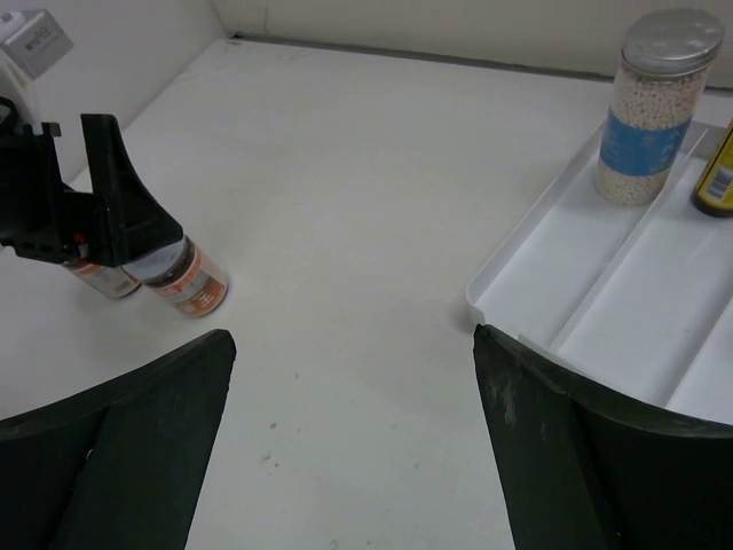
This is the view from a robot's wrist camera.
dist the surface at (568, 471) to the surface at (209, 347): 3.7 inches.
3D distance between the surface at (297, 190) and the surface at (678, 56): 15.0 inches.
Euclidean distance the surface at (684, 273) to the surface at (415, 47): 18.2 inches.
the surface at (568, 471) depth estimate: 3.1 inches.
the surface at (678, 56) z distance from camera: 11.4 inches.
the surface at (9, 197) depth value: 10.7 inches.
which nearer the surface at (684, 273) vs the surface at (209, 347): The surface at (209, 347).
